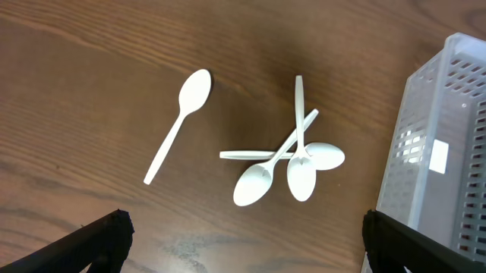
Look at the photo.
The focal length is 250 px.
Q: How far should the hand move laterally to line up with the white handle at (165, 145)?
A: 10.5 cm to the left.
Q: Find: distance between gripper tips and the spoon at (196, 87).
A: 26.9 cm.
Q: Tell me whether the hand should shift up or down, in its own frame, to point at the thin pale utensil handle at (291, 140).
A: Down.
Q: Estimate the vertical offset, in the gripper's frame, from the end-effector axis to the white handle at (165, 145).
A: 8.2 cm down.
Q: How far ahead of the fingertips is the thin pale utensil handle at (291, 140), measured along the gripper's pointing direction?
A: 22.6 cm.
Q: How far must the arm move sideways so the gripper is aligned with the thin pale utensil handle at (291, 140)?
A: 6.3 cm to the right.
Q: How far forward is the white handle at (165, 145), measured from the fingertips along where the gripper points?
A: 21.9 cm.
